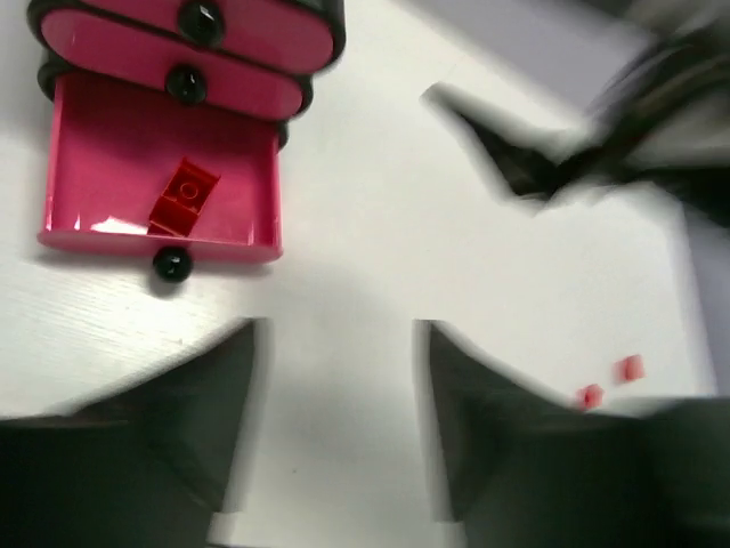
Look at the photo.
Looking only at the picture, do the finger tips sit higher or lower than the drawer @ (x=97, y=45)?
lower
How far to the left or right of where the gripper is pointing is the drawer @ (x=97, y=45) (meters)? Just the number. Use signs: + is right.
-0.170
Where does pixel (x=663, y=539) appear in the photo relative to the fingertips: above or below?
below
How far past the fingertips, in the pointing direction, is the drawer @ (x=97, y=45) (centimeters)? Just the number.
22.6
